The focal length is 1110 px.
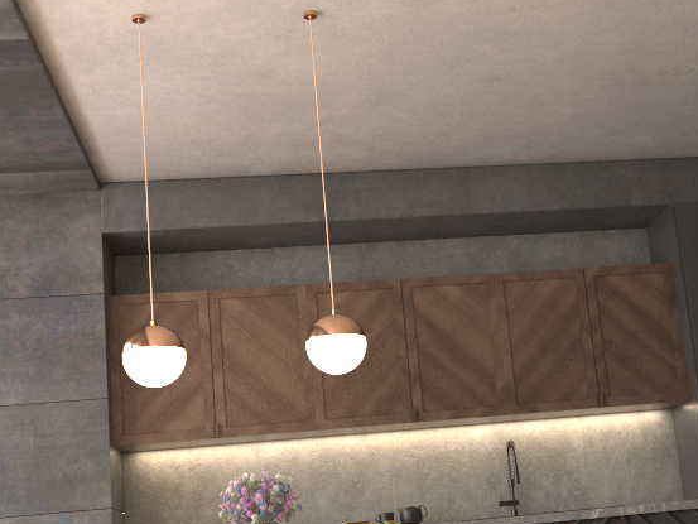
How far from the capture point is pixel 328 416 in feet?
21.1

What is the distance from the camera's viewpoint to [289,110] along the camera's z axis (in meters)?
5.75

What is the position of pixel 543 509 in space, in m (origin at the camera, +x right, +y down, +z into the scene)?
(1.19, 1.52, 6.69)

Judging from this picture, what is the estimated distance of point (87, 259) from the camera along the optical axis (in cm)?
644

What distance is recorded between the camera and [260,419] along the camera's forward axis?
6.39m

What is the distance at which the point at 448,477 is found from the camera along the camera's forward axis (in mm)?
6704

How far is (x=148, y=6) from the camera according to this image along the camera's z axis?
4.66m

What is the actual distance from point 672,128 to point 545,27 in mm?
1656

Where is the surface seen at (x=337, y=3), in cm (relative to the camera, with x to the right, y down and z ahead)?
(-4, -107, 472)

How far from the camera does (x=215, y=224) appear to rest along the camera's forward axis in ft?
21.5

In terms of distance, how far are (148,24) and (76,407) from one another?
2.37 metres

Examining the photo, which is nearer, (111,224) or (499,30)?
(499,30)

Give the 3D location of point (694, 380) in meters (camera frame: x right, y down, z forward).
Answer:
(2.06, 0.71, 6.49)

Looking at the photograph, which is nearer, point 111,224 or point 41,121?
point 41,121

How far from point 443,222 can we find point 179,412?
1.92 m

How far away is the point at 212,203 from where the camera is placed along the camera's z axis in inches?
259

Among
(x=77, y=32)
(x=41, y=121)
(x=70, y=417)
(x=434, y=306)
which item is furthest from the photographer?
(x=434, y=306)

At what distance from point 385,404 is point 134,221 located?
1779 millimetres

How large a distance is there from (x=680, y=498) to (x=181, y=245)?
3452 mm

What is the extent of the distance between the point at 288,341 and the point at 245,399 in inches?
16.5

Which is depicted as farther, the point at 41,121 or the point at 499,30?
the point at 41,121

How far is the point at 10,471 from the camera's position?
6099mm

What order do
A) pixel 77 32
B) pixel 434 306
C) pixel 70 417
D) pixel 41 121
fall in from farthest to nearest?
1. pixel 434 306
2. pixel 70 417
3. pixel 41 121
4. pixel 77 32
